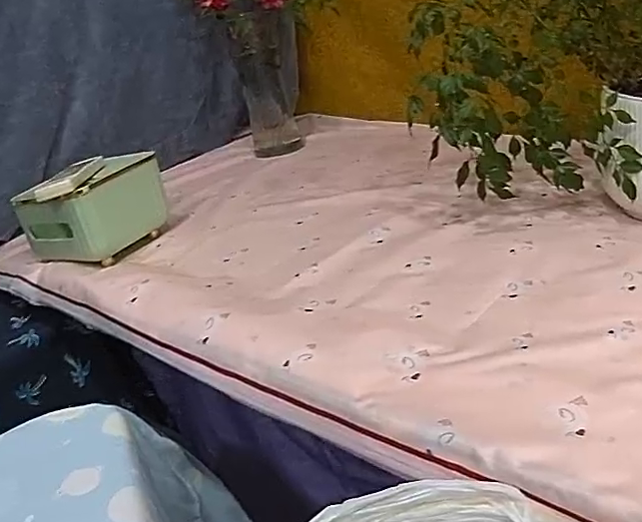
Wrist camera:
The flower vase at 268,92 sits 115.0 centimetres from the camera.
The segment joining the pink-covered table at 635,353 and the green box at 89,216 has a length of 62.2 centimetres.
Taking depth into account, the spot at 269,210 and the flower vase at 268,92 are 39.7 centimetres apart.
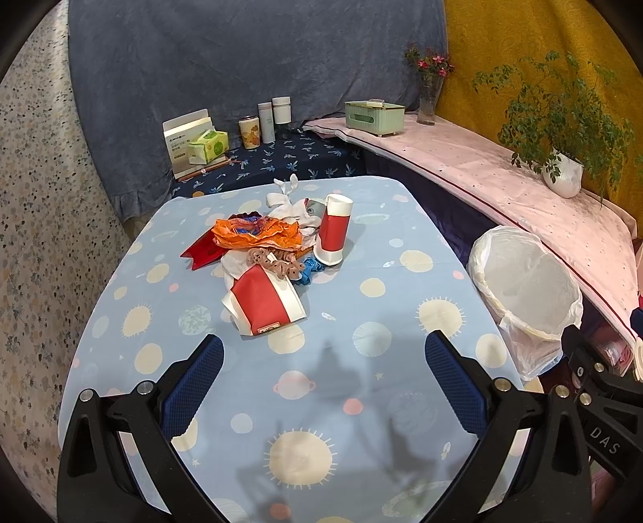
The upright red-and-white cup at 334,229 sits 33.0 centimetres from the camera.
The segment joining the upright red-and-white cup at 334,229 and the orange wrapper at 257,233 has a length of 10.6 centimetres.
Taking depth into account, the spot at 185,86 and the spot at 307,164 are 61.9 centimetres apart.
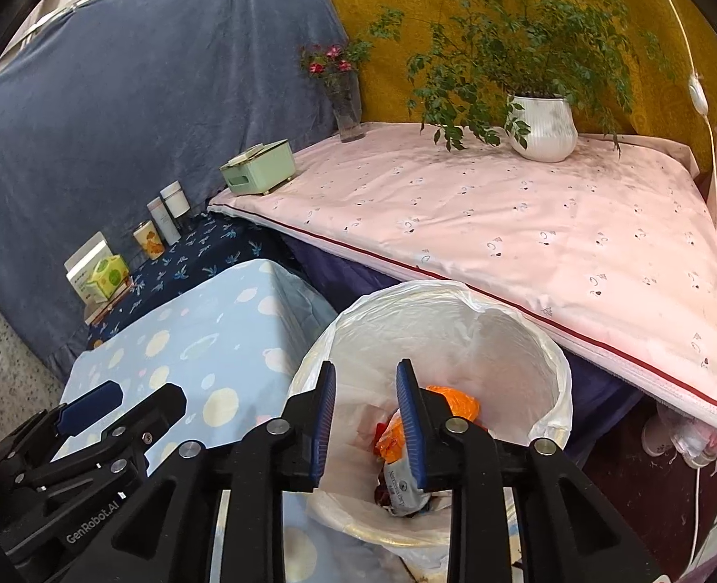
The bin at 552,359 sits 20.1 centimetres from the camera.
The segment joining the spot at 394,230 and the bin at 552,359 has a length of 25.7 centimetres.
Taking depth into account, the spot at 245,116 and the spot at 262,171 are 48.4 centimetres apart.
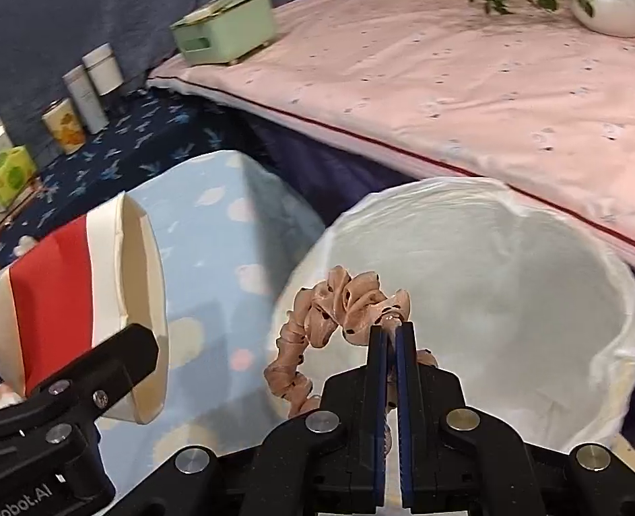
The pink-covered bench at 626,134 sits 28.5 centimetres from the camera.
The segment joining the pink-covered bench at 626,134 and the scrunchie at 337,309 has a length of 32.8 centimetres.
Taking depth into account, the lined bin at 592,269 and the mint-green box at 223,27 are 70.5 centimetres apart.
